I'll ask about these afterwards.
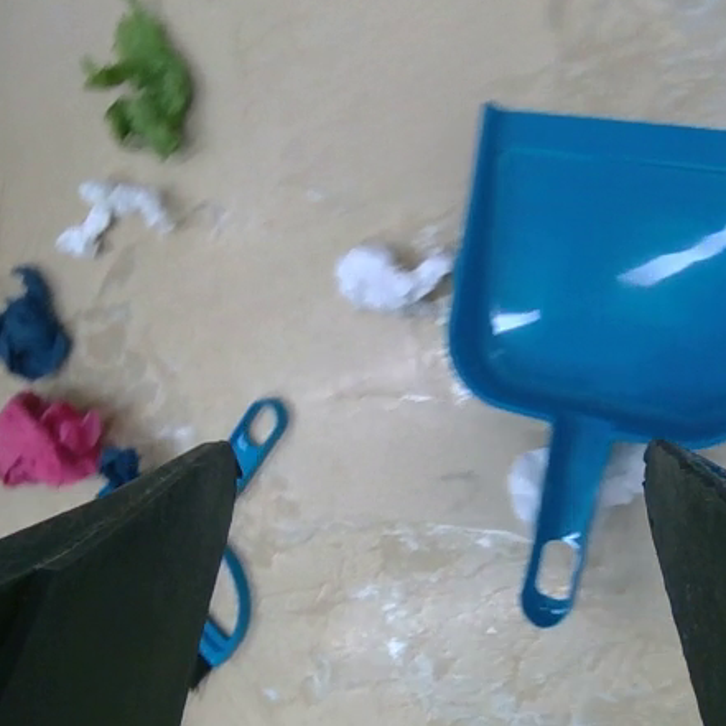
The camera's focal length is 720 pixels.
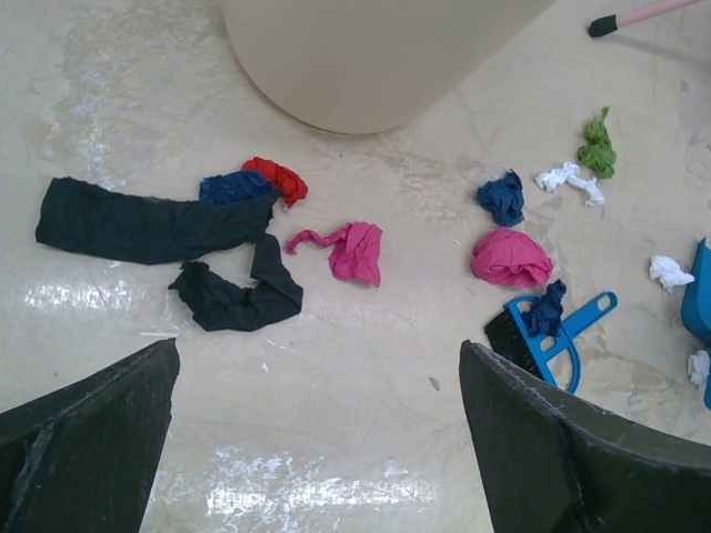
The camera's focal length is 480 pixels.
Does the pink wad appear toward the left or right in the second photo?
right
